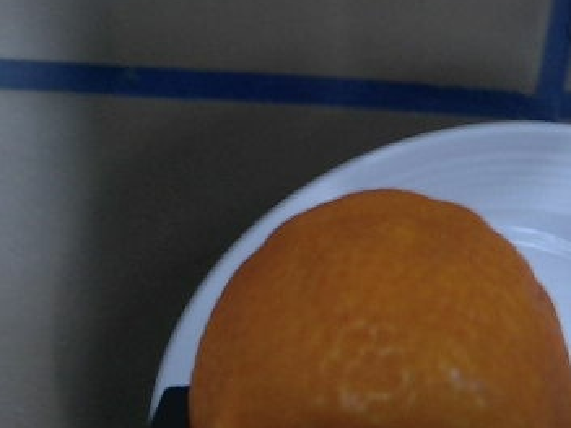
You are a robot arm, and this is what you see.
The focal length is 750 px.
> So how far away from us is the spot at pixel <113, 10> in this picture in inches? No need to be exact. Use a full sentence.
In camera coordinates, the spot at pixel <113, 10> has a depth of 9 inches.
> Can you tell me which is farther away, the spot at pixel <505, 386> or the spot at pixel <28, 153>? Use a full sentence.
From the camera's viewpoint, the farther of the spot at pixel <505, 386> and the spot at pixel <28, 153> is the spot at pixel <28, 153>.
> what is distance of the spot at pixel <52, 274> to the camera
[inches] No need to be exact. Use a full sentence.
The camera is separated from the spot at pixel <52, 274> by 10 inches.
> Tell me: the spot at pixel <337, 417> or the spot at pixel <457, 135>, which is nearer the camera? Use a full sentence.
Comparing the spot at pixel <337, 417> and the spot at pixel <457, 135>, the smaller distance from the camera belongs to the spot at pixel <337, 417>.
> What's the distance from my viewpoint to the spot at pixel <537, 109> in inches? No need to be exact. Use a full sentence.
The spot at pixel <537, 109> is at a depth of 9 inches.
> What is the direct line distance between the spot at pixel <113, 10> and the spot at pixel <28, 153> in inches? No need to be exact. Use a full sentence.
From the spot at pixel <113, 10> to the spot at pixel <28, 153> it is 2 inches.
